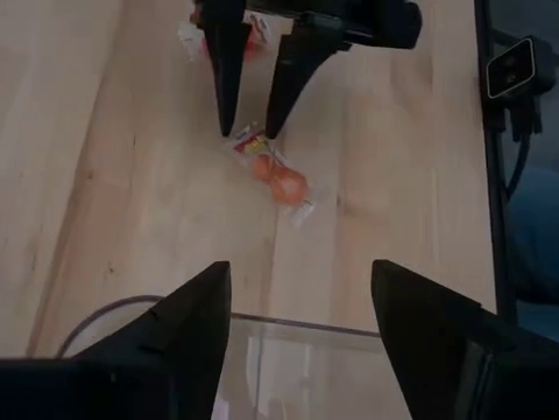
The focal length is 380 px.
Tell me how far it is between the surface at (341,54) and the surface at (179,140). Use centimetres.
Roughly 16.7 centimetres in a straight line.
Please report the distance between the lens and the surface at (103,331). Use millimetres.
I'd estimate 218 millimetres.
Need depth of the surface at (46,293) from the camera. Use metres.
The depth is 0.213 metres.
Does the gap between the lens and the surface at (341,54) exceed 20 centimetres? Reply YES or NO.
YES
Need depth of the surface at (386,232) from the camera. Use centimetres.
Roughly 30.1 centimetres from the viewpoint.
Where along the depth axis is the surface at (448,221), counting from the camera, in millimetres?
Estimated at 325 millimetres.
